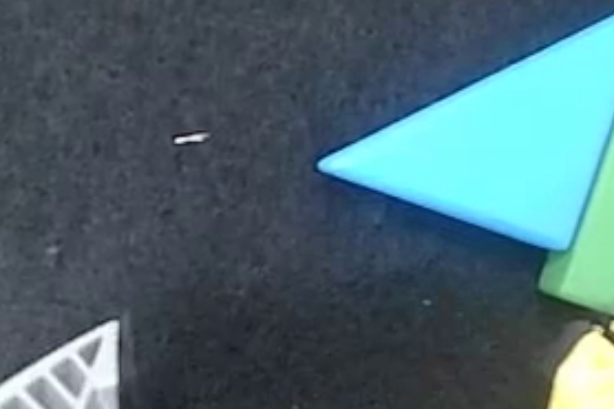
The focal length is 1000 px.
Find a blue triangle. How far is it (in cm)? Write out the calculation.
Location: (504, 153)
Edges: (480, 80), (563, 248)
Size in the image = sqrt((563 - 480)**2 + (248 - 80)**2) = 187 px
Actual size ~ 2.4 cm
Depth = focal length * actual size / size in the image = 1000 * 2.4 / 187 = 12.8 cm
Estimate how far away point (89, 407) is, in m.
0.11
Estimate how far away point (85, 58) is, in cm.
13.3
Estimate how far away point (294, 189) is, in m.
0.14
